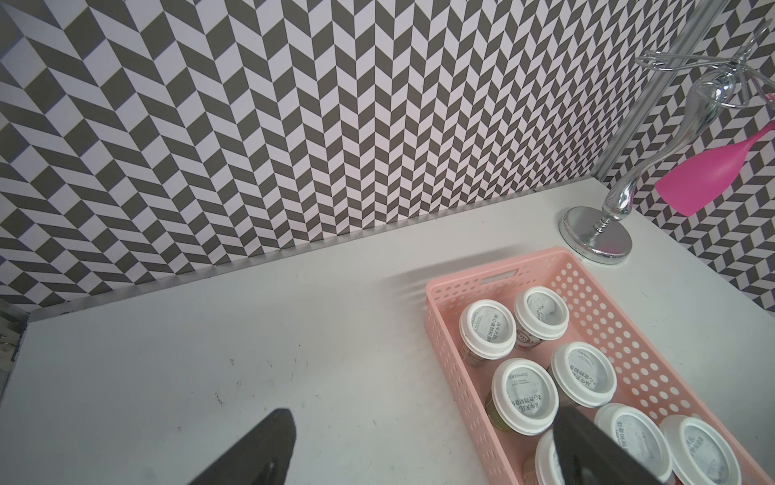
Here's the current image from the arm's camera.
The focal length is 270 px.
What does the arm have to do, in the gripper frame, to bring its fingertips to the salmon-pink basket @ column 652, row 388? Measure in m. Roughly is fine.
Right by 0.32 m, down by 0.21 m, forward by 0.18 m
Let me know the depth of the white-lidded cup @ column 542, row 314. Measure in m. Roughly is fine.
0.38 m
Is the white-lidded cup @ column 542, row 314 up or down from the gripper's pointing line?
Down
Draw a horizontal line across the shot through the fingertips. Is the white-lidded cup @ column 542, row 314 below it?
No
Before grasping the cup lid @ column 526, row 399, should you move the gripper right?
Yes
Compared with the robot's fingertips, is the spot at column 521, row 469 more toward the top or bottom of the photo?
Bottom
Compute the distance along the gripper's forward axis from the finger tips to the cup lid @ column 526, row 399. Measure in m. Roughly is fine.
0.14 m
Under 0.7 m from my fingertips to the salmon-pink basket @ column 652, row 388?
Yes
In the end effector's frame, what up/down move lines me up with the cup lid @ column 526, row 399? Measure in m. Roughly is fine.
Down by 0.18 m
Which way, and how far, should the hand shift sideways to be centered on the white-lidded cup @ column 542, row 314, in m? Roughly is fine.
Right by 0.18 m
